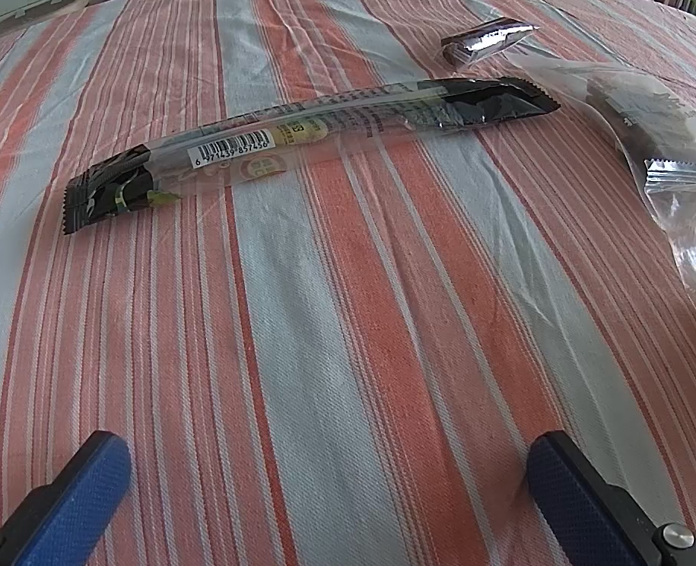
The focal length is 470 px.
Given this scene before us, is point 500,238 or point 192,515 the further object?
point 500,238

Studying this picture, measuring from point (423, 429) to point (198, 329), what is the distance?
0.071m

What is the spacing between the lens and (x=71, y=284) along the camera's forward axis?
14.2 cm

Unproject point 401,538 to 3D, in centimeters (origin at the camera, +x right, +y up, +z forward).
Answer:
(1.3, -6.1, 10.0)

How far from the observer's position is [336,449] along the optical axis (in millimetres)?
114

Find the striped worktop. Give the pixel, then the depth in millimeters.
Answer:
[290, 357], 130 millimeters

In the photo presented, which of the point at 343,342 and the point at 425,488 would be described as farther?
the point at 343,342

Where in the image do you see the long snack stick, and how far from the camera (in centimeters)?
[305, 136], 18.2 centimeters

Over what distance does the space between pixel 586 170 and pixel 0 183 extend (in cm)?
27.9

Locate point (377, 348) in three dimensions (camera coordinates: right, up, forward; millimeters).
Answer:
(8, -18, 132)

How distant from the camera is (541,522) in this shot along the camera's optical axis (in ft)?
0.335

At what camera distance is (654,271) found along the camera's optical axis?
0.516ft

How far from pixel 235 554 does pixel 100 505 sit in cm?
3.4

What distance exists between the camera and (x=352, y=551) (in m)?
0.098

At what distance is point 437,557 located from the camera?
0.097 metres

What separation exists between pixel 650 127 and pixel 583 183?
0.059 metres

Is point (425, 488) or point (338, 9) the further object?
point (338, 9)

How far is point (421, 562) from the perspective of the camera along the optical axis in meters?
0.096

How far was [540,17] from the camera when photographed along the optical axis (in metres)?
0.336
